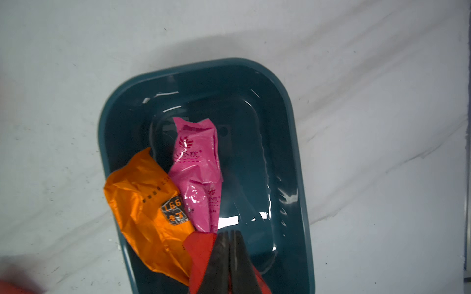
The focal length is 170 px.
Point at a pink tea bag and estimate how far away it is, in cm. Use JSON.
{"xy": [195, 169], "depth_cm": 14.2}
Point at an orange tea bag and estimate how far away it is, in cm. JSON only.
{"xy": [141, 192], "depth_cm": 12.8}
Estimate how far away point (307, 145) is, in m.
0.205
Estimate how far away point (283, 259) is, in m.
0.205
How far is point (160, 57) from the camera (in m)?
0.194
